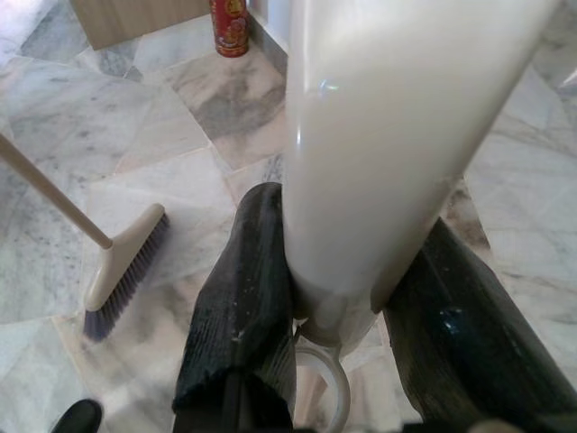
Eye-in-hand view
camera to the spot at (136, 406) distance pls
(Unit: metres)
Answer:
About 0.672m from the camera.
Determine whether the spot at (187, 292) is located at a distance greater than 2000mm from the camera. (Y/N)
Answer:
N.
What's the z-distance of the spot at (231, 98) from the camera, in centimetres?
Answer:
Approximately 102.9cm.
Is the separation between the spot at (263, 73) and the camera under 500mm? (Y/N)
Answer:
N.
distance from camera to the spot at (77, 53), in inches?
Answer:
Estimated at 42.6in.
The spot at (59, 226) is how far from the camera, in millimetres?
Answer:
The camera is 838mm from the spot at (59, 226).
